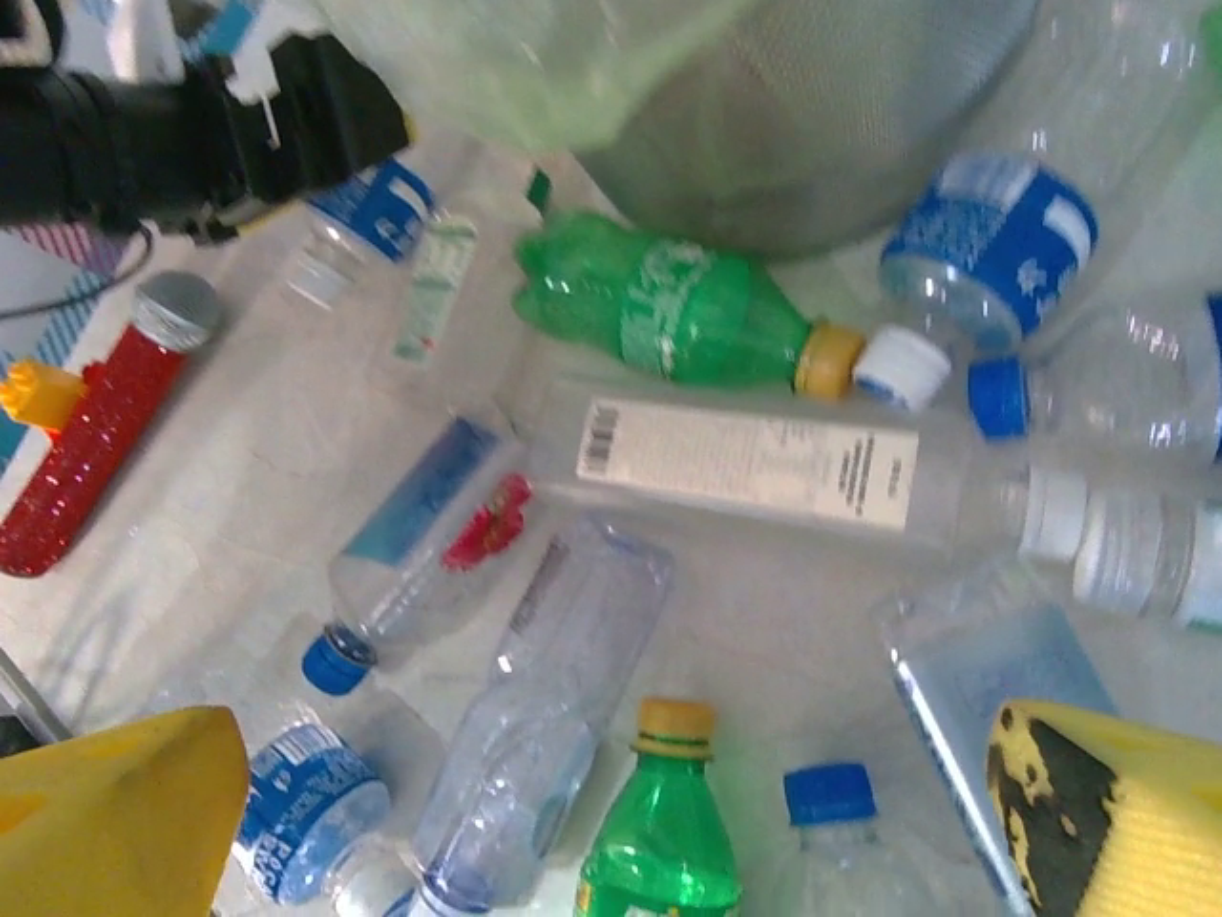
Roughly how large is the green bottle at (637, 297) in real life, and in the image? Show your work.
Physical span: about 15.5 cm
Edges: (517, 261), (853, 364)
Apparent span = sqrt((853 - 517)^2 + (364 - 261)^2) = 351 px
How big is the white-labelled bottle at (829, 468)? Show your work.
Physical span: about 20.5 cm
Edges: (531, 431), (1084, 500)
Apparent span = sqrt((1084 - 531)^2 + (500 - 431)^2) = 557 px
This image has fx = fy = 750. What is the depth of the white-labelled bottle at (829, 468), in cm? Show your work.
Depth = focal length * physical span / apparent span = 750 * 20.5 / 557 = 27.6 cm
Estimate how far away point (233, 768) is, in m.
0.09
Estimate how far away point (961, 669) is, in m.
0.23
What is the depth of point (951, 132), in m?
0.30
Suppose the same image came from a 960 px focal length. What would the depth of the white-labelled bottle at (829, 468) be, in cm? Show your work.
Depth = focal length * physical span / apparent span = 960 * 20.5 / 557 = 35.3 cm
